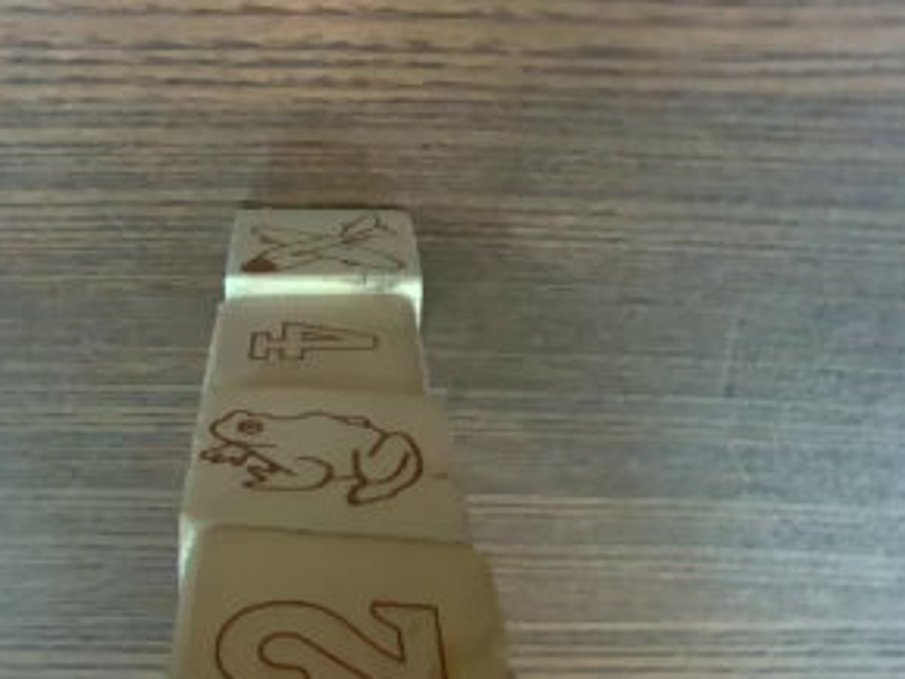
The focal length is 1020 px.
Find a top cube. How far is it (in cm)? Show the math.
Position in the image: (311, 251)
Edges: (232, 248), (419, 263)
Apparent size = √((419 - 232)² + (263 - 248)²) = 188 px
True size ≈ 3.0 cm
Distance from the camera = focal length · true size / apparent size = 1020 · 3.0 / 188 = 16.3 cm
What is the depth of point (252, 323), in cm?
14.6
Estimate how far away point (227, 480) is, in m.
0.108
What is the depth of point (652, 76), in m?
0.167
